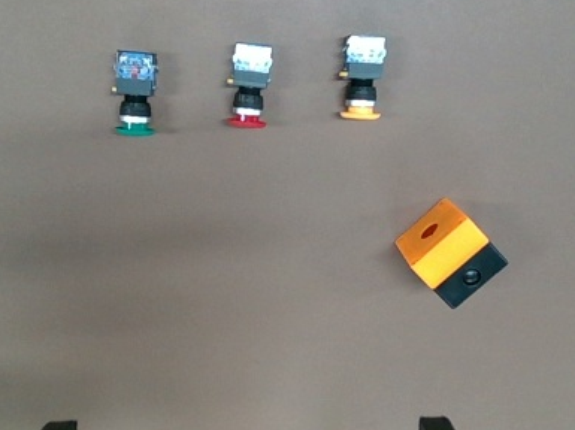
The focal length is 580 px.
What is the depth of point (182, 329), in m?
0.64
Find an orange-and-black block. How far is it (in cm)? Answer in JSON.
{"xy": [444, 247], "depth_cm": 54.5}
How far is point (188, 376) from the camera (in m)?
0.66
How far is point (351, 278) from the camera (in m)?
0.63
